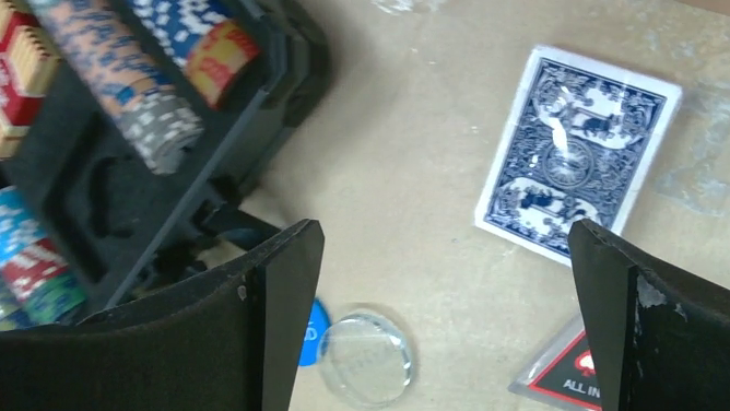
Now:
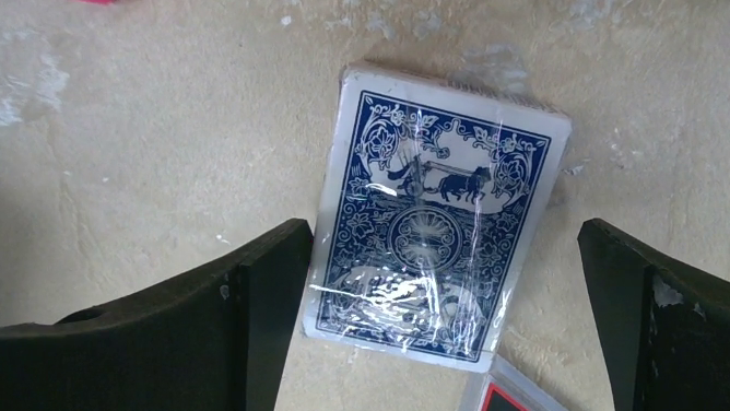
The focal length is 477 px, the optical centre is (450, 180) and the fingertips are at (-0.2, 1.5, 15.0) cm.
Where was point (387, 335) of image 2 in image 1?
[530, 233]
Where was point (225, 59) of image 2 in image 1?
[544, 22]
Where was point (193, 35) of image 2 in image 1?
[534, 1]
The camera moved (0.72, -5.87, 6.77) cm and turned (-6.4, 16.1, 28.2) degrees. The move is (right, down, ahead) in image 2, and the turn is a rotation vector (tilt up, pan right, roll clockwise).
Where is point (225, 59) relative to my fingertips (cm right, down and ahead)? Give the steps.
In image 1: (544, 22)
Lens distortion: small
Without the rotation = (544, 22) rotated by (6.4, -16.1, -28.2) degrees = (311, -34)
Shift in y = -34 − 59 = -93 px
Pixels from centre = -34 − 180 = -214 px
Depth = (focal length × move down − pixels from centre × move ahead) / shift = (477 × (-5.87) − (-214) × 6.77) / (-93) = (-2799.99 − (-1448.78)) / (-93) = -1351.21 / (-93) = 14.5 cm
Right of the camera = (x − centre x) × depth / focal length = (225 − 450) × 14.5 / 477 = -6.8 cm
Down from the camera = (y − centre y) × depth / focal length = (59 − 180) × 14.5 / 477 = -3.7 cm
Offset = (right, down, depth) − fingertips = (-6.8, -3.7, 14.5) − (-0.2, 1.5, 15.0) = (-6.6, -5.2, -0.5) cm
Would closing now pinch that exact spot? no
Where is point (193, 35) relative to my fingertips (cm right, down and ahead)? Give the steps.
In image 1: (534, 1)
Lens distortion: small
Without the rotation = (534, 1) rotated by (6.4, -16.1, -28.2) degrees = (290, -51)
Shift in x = 290 − 193 = 97 px
Pixels from centre = 290 − 450 = -160 px
Depth = (focal length × move right − pixels from centre × move ahead) / shift = (477 × 0.72 − (-160) × 6.77) / 97 = (343.44 − (-1083.2)) / 97 = 1426.64 / 97 = 14.7 cm
Right of the camera = (x − centre x) × depth / focal length = (193 − 450) × 14.7 / 477 = -7.9 cm
Down from the camera = (y − centre y) × depth / focal length = (35 − 180) × 14.7 / 477 = -4.5 cm
Offset = (right, down, depth) − fingertips = (-7.9, -4.5, 14.7) − (-0.2, 1.5, 15.0) = (-7.7, -6.0, -0.3) cm
Would closing now pinch that exact spot? no
